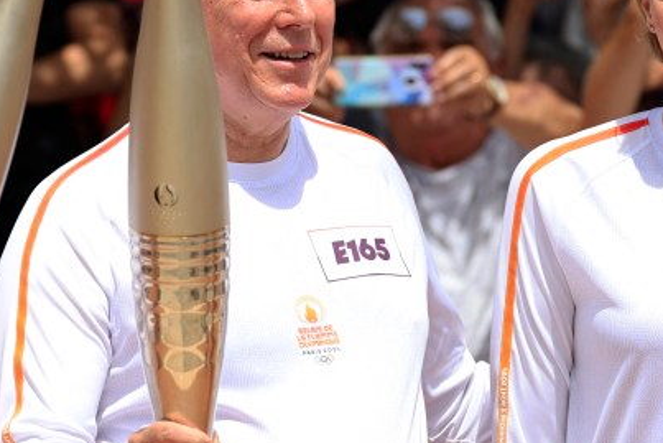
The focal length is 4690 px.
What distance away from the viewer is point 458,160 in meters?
13.0

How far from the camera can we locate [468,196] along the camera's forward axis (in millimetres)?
12711

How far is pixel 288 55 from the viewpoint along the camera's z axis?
745 cm

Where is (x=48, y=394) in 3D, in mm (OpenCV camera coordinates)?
(-423, 258, 7013)

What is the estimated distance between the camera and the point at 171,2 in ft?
18.1

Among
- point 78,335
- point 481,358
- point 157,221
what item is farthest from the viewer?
point 481,358

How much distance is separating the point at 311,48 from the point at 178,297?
2.08m

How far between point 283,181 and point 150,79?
2.15m

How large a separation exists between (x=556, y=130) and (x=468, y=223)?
37 centimetres

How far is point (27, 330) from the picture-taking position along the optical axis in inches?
282

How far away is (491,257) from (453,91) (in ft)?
1.62

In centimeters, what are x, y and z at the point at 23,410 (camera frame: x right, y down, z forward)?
(-46, 28, 696)

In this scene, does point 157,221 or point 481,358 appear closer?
point 157,221

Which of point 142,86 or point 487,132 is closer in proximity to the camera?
point 142,86

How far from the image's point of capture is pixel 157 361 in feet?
18.1

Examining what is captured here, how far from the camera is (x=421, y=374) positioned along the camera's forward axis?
7861mm

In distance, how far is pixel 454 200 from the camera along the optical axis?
41.8ft

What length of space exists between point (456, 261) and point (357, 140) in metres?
4.60

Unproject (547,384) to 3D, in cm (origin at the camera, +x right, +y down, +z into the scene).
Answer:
(33, 25, 723)

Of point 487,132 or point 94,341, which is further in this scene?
point 487,132

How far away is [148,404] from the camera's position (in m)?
7.23

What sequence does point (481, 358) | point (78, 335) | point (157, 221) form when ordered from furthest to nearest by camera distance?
point (481, 358) > point (78, 335) > point (157, 221)

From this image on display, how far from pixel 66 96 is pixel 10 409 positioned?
5750mm
